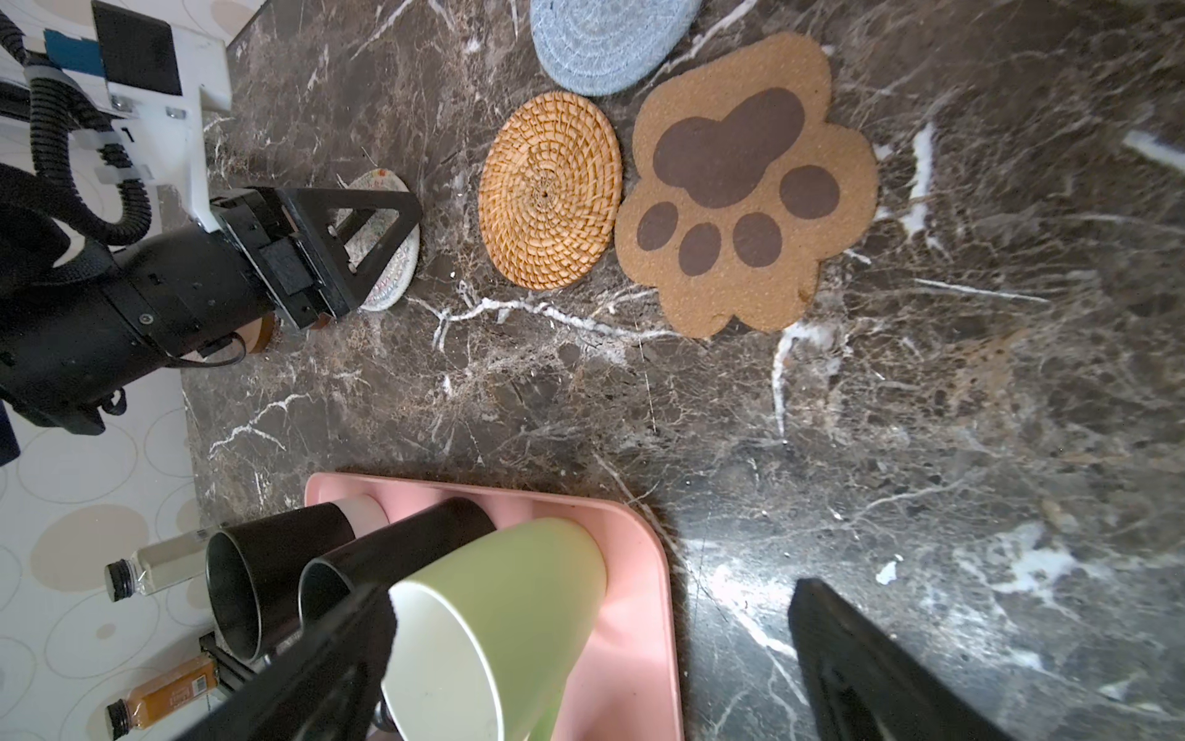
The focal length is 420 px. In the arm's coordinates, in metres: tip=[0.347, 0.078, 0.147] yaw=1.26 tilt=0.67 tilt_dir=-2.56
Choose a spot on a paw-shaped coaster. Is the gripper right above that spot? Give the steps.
Paw-shaped coaster: at (750, 186)
Going straight down, the gripper lands at: (729, 457)
Offset right in the image ≈ 0.009 m
Offset up in the image ≈ 0.122 m
Image right, in the arm's axes = (cos(yaw), sin(yaw)) = (cos(1.26), sin(1.26)) = (0.306, 0.952)
Image up, in the arm's axes = (-sin(yaw), cos(yaw)) = (-0.952, 0.306)
Move = offset right × image right + offset up × image up = 0.009 × (0.306, 0.952) + 0.122 × (-0.952, 0.306) = (-0.113, 0.046) m
Target = tip + move = (0.347, 0.078) + (-0.113, 0.046) = (0.234, 0.124) m
Distance to move = √((-0.113)² + 0.046²) = 0.122 m
Lined up (within 0.02 m)? 0.122 ≥ 0.02, so no
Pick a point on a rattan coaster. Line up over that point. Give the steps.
Rattan coaster: at (551, 192)
Going straight down, the gripper lands at: (729, 457)
Offset right in the image ≈ -0.103 m
Offset up in the image ≈ 0.137 m
Image right, in the arm's axes = (cos(yaw), sin(yaw)) = (cos(1.26), sin(1.26)) = (0.306, 0.952)
Image up, in the arm's axes = (-sin(yaw), cos(yaw)) = (-0.952, 0.306)
Move = offset right × image right + offset up × image up = -0.103 × (0.306, 0.952) + 0.137 × (-0.952, 0.306) = (-0.162, -0.056) m
Target = tip + move = (0.347, 0.078) + (-0.162, -0.056) = (0.185, 0.022) m
Distance to move = √((-0.162)² + (-0.056)²) = 0.171 m
Already lined up (within 0.02 m)? 0.171 ≥ 0.02, so no
